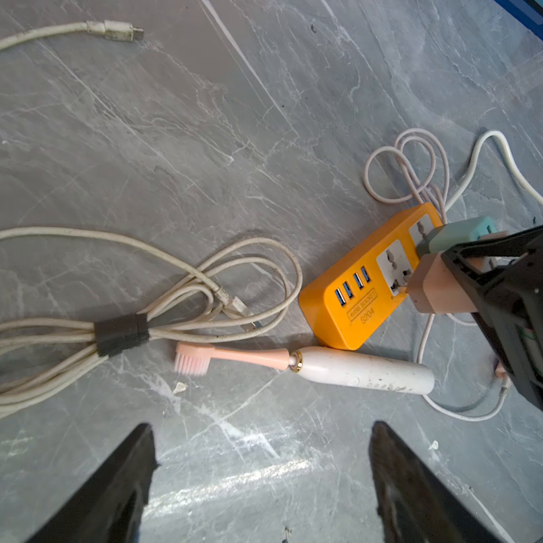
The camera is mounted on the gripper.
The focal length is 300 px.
What is the projected distance from the fingertips to the orange power strip at x=346, y=302 along the approach direction? The orange power strip at x=346, y=302 lies ahead of the gripper tips, along the gripper axis, by 4.9 inches.
What is the projected distance from the fingertips to the pink USB adapter at x=432, y=286 along the approach direction? The pink USB adapter at x=432, y=286 lies ahead of the gripper tips, along the gripper axis, by 5.0 inches.
State the lateral offset of the orange power strip at x=346, y=302 with respect to the gripper tips. Measured sideways from the fingers, the position of the orange power strip at x=346, y=302 is 2.4 inches right.
Quick one: lateral offset from the jaws to the pink USB adapter at x=432, y=286? Relative to the jaws, the side-to-side position of the pink USB adapter at x=432, y=286 is 4.8 inches right.
